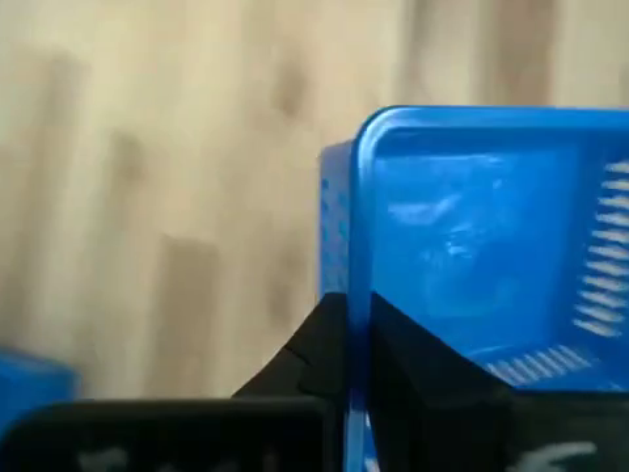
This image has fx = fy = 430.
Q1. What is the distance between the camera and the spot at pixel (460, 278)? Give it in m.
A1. around 0.166 m

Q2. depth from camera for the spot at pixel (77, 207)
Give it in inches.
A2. around 11.5 in

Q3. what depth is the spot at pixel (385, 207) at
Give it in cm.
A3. around 15.4 cm

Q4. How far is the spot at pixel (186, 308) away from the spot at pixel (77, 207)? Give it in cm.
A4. around 10.8 cm

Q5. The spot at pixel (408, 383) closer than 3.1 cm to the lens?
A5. no

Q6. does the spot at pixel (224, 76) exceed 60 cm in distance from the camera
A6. no

